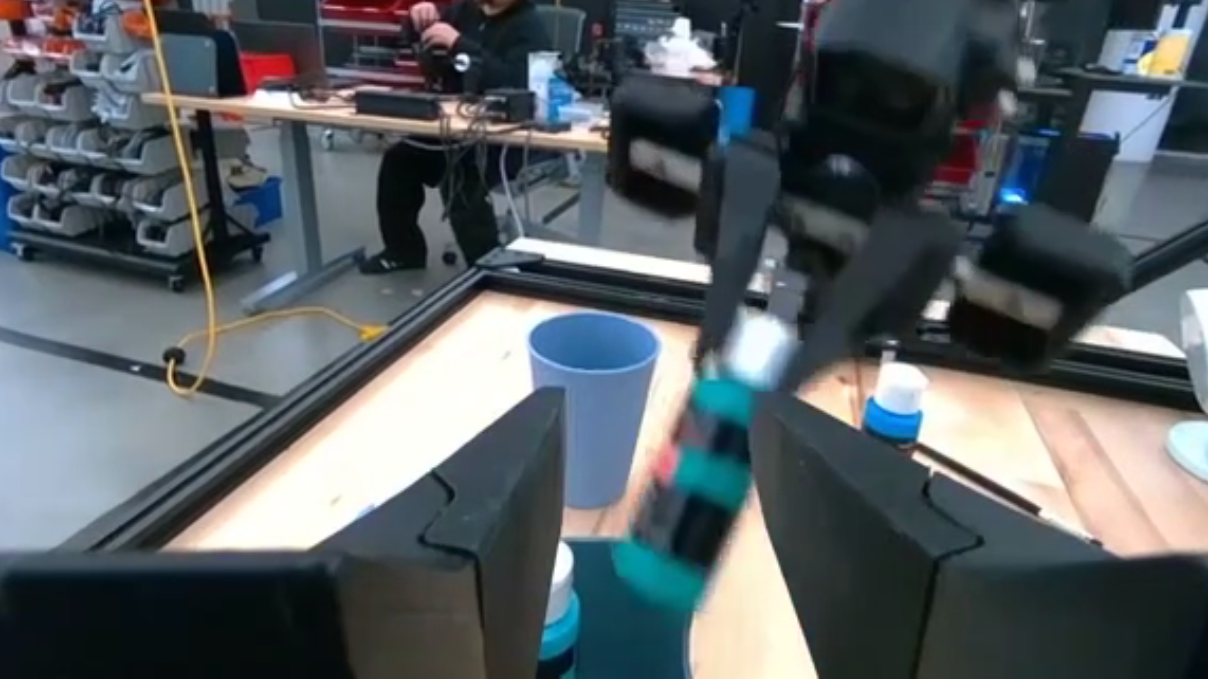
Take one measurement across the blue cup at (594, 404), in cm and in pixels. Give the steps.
Physical size: about 12.2 cm
Opposite edges: (594, 314), (594, 506)
Size in pixels = 506 - 314 = 192 px
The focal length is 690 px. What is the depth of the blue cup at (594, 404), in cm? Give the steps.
Distance from the camera = focal length * physical size / size in pixels = 690 * 12.2 / 192 = 43.8 cm
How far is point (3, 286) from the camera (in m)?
2.703
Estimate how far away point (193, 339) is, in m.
2.390
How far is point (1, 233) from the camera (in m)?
3.012
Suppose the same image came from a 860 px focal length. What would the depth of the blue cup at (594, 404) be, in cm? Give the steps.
Distance from the camera = focal length * physical size / size in pixels = 860 * 12.2 / 192 = 54.6 cm
